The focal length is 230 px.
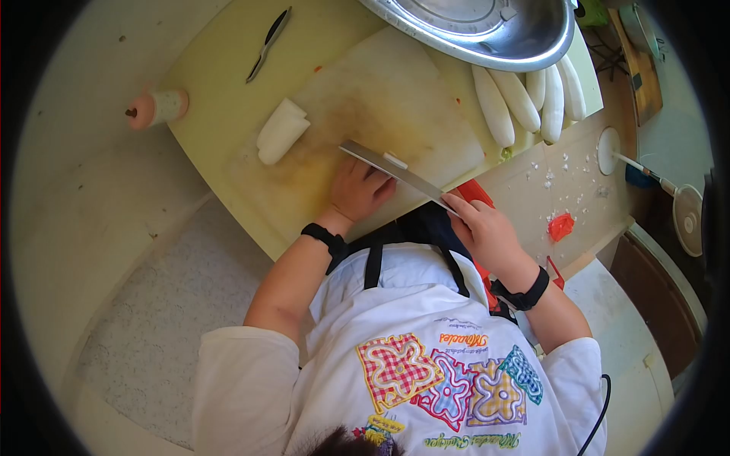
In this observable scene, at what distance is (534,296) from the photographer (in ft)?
0.842

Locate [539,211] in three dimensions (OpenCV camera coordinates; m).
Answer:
(1.291, -0.123, 1.358)

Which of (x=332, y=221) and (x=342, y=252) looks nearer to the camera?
(x=332, y=221)

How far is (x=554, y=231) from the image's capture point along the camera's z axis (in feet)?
4.617

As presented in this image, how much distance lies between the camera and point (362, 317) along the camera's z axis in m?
0.267

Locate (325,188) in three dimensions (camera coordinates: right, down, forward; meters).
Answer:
(-0.072, -0.073, 0.427)

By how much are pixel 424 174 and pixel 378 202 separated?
10.9cm

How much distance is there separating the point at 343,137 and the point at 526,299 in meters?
0.394

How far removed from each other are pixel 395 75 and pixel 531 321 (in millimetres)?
444

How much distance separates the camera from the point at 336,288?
41.6 centimetres

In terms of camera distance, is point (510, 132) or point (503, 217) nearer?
point (503, 217)

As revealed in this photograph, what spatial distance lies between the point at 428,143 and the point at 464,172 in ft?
0.322

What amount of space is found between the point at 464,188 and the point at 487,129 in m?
0.550

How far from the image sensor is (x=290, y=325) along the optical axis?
0.282 metres

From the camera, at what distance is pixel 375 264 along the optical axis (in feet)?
1.244

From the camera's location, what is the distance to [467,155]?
0.398 m

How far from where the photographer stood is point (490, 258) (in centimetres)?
28.9

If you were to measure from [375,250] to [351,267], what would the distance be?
5.4 cm

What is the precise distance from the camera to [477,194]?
0.890 metres

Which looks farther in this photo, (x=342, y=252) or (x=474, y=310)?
(x=342, y=252)

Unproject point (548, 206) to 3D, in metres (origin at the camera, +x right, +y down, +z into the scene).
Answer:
(1.382, -0.162, 1.338)
